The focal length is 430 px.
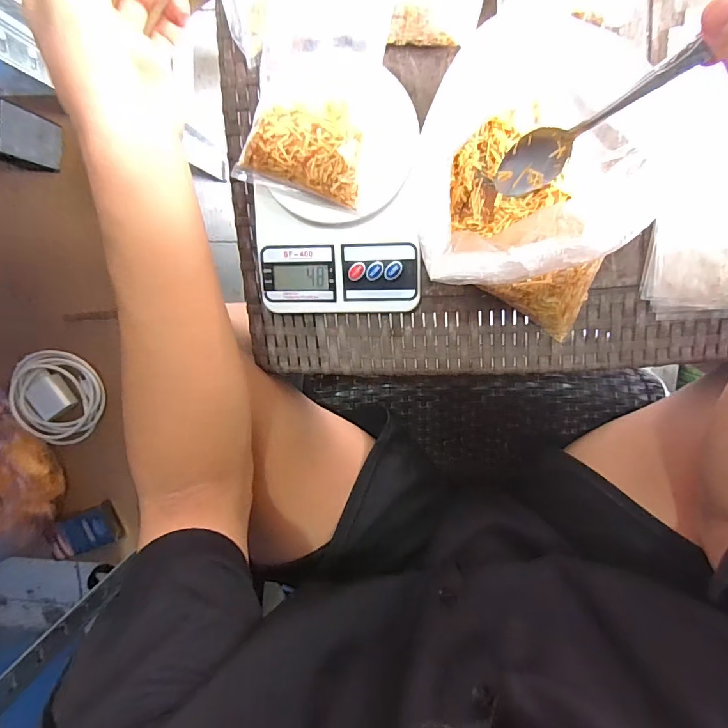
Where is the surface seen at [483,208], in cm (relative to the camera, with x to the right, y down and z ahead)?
(9.1, -11.9, 31.7)

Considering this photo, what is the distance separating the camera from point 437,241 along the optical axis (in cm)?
24.8

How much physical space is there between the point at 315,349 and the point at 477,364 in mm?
138

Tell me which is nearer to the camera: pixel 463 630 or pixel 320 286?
pixel 463 630

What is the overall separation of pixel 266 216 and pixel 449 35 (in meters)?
0.18

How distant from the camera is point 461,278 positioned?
0.803ft

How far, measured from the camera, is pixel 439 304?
350 mm

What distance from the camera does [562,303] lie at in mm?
306

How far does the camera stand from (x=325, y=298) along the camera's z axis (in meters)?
0.34

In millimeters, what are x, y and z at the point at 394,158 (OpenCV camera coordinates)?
(22, -150, 303)

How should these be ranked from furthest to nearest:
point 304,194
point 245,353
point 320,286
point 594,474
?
point 594,474 > point 245,353 > point 320,286 > point 304,194

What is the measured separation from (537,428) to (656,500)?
13.0 cm

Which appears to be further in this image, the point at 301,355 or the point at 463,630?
the point at 301,355

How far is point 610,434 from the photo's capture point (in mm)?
426

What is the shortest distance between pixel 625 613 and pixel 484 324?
219mm

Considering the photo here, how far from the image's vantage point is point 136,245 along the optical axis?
244 mm

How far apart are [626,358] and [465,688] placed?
10.24 inches

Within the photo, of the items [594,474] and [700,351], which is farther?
[594,474]

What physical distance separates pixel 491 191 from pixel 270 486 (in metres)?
0.30

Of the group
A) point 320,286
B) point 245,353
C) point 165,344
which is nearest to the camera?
point 165,344

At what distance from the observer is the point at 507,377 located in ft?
1.54

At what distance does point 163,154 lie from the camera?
0.24 m

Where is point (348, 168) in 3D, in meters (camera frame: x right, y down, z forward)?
(-0.010, -0.132, 0.282)
